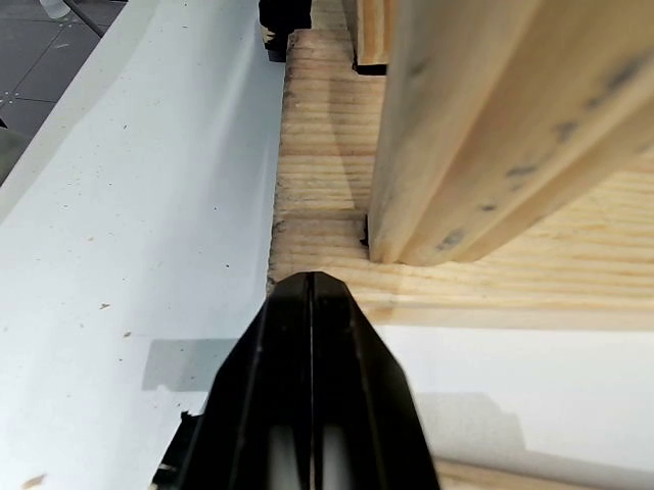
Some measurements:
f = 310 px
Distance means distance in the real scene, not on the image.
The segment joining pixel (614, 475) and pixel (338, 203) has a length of 0.127 m.
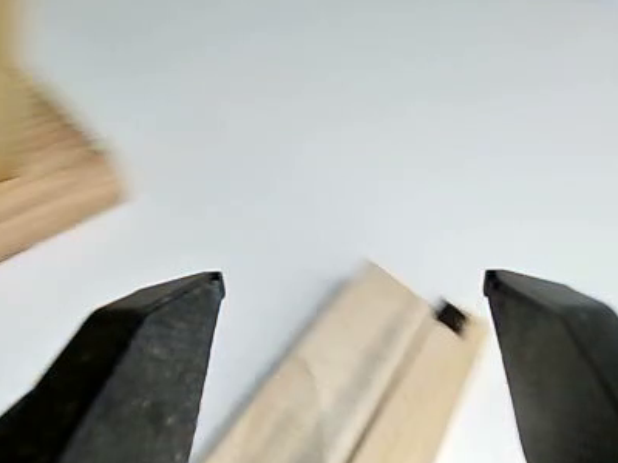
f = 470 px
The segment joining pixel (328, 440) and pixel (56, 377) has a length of 0.093 m.
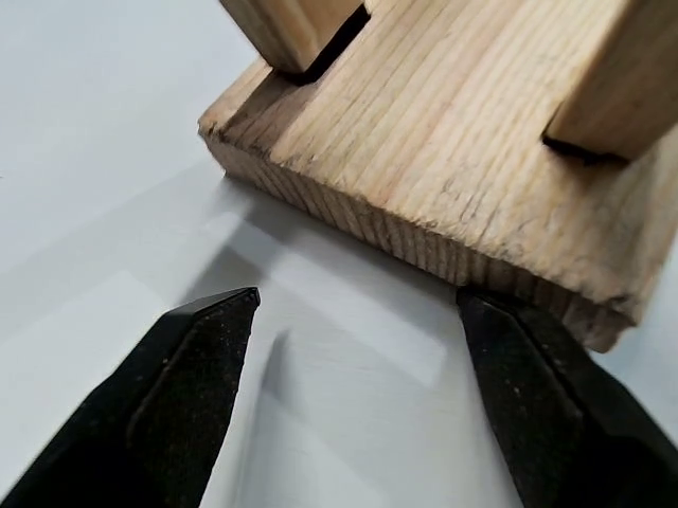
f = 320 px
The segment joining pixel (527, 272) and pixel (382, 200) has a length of 0.040 m.
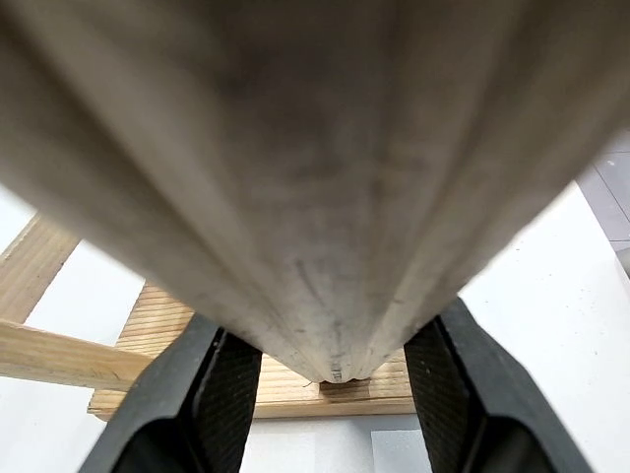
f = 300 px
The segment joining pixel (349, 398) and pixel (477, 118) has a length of 0.151 m.
